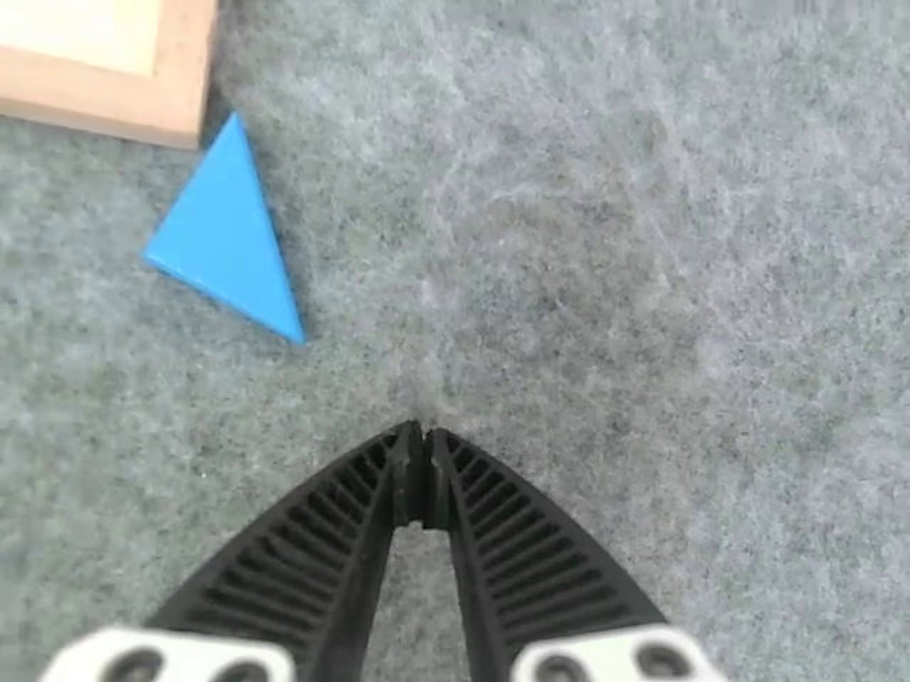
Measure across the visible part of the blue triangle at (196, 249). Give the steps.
Physical size ≈ 2.3 cm
Edges: (153, 262), (271, 227)
Size in pixels = sqrt((271 - 153)^2 + (262 - 227)^2) = 123 px
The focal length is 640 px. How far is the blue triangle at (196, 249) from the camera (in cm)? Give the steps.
Depth = focal length * physical size / size in pixels = 640 * 2.3 / 123 = 12.0 cm
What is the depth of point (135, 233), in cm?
13.2
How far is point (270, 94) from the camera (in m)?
0.145
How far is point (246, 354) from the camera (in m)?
0.137
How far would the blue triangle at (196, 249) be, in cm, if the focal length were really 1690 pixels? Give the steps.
Depth = focal length * physical size / size in pixels = 1690 * 2.3 / 123 = 31.6 cm
